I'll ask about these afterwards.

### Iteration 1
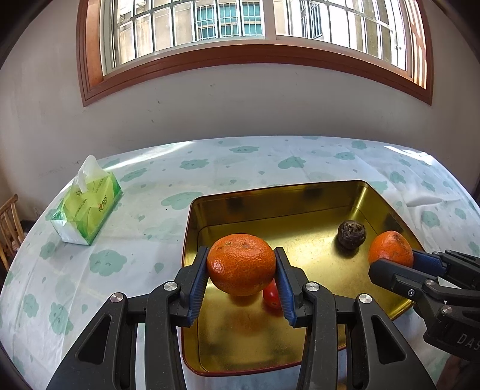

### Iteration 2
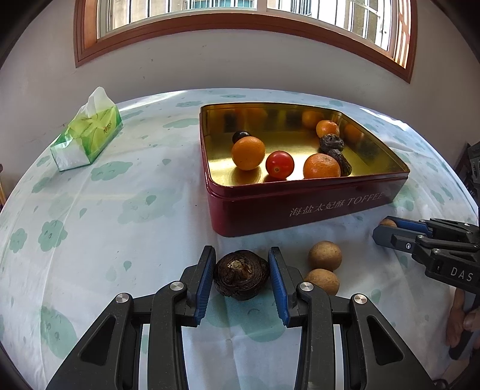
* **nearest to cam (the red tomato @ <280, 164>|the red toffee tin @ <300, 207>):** red toffee tin
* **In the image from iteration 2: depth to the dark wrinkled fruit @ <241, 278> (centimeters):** 10.1
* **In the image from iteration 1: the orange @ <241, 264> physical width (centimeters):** 3.9
